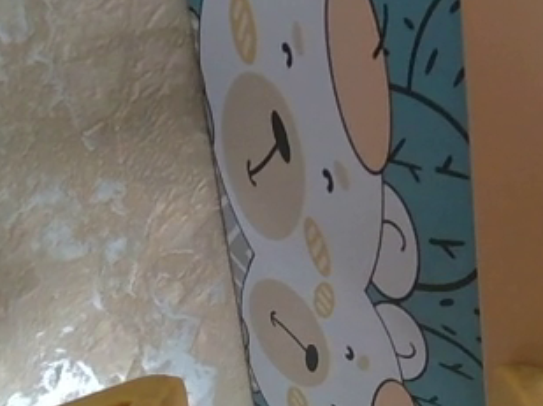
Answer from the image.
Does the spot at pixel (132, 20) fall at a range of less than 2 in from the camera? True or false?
false
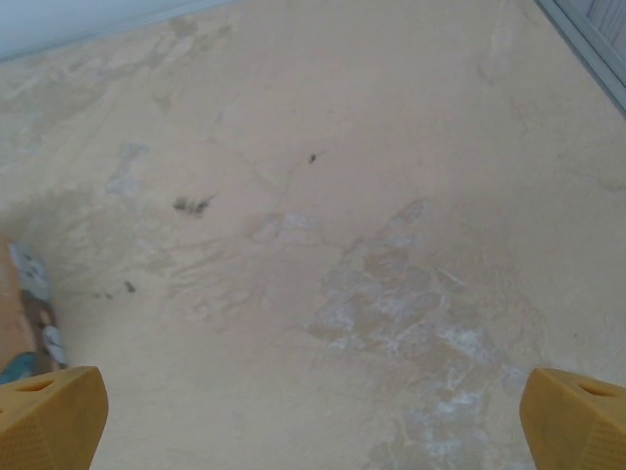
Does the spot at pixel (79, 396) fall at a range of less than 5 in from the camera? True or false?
true
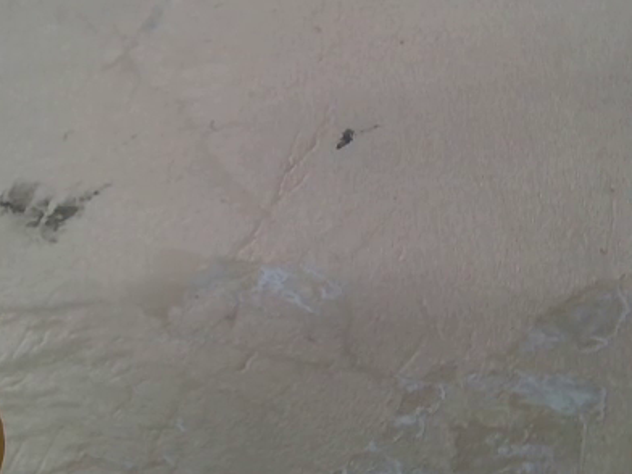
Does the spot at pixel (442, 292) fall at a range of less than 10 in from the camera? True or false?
true
